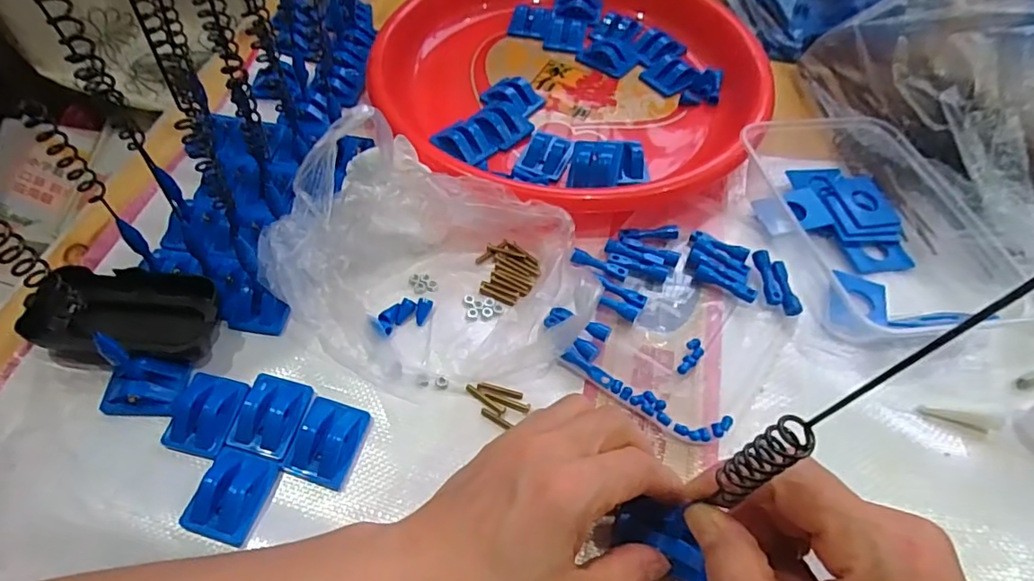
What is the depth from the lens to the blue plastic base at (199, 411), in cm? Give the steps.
Opposite edges: (219, 376), (184, 453)
Physical size across the view ≈ 4.7 cm
Size in the image = √((219 - 184)² + (453 - 376)²) = 85 px
Focal length ≈ 560 px
Distance from the camera = focal length · physical size / size in the image = 560 · 4.7 / 85 = 31.0 cm
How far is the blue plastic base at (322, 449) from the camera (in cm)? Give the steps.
Opposite edges: (345, 404), (311, 482)
Physical size across the view ≈ 4.6 cm
Size in the image = √((345 - 311)² + (482 - 404)²) = 85 px
Distance from the camera = focal length · physical size / size in the image = 560 · 4.6 / 85 = 30.3 cm
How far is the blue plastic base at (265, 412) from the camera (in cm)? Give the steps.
Opposite edges: (287, 379), (252, 452)
Physical size across the view ≈ 4.5 cm
Size in the image = √((287 - 252)² + (452 - 379)²) = 81 px
Distance from the camera = focal length · physical size / size in the image = 560 · 4.5 / 81 = 31.1 cm
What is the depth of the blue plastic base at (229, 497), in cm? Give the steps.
Opposite edges: (254, 454), (208, 538)
Physical size across the view ≈ 4.8 cm
Size in the image = √((254 - 208)² + (538 - 454)²) = 96 px
Distance from the camera = focal length · physical size / size in the image = 560 · 4.8 / 96 = 28.0 cm
